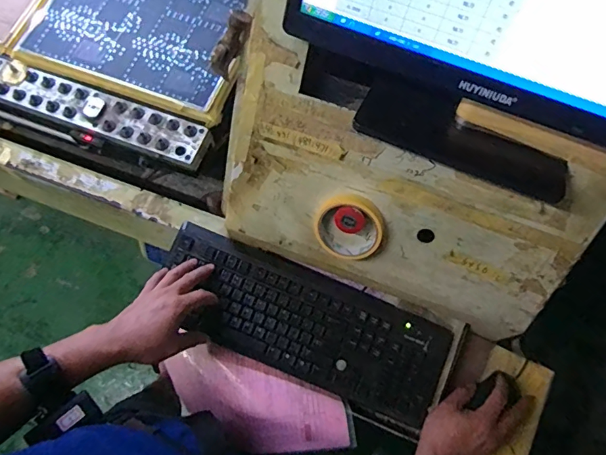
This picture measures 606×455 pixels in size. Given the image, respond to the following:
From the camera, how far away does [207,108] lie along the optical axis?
81.4 centimetres

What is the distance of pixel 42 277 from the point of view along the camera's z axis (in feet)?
5.663

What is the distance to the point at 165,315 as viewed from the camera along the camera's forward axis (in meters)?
0.579

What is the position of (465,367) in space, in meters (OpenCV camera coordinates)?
(0.248, 0.215, 0.704)

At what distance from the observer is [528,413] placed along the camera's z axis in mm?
692

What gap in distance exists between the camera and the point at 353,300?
2.317ft

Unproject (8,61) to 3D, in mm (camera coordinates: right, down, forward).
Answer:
(-560, -316, 875)

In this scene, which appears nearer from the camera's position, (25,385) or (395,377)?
(25,385)

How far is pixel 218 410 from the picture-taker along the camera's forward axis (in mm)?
698

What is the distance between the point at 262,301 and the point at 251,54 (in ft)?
1.148

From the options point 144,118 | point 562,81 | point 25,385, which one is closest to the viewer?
point 562,81

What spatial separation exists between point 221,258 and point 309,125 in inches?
10.17

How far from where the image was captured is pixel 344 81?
0.565 meters

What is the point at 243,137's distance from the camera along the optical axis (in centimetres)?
60.0

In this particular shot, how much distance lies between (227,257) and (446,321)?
0.353m

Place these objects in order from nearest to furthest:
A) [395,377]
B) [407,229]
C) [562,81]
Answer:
1. [562,81]
2. [407,229]
3. [395,377]

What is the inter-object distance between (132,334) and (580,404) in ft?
5.414

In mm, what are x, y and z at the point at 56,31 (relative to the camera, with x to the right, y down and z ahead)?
(-469, -373, 873)

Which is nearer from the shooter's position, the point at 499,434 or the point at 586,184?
the point at 586,184

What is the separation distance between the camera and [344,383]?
682mm

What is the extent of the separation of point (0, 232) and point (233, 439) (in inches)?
62.36

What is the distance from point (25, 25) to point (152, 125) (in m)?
0.342

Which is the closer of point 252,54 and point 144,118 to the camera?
point 252,54
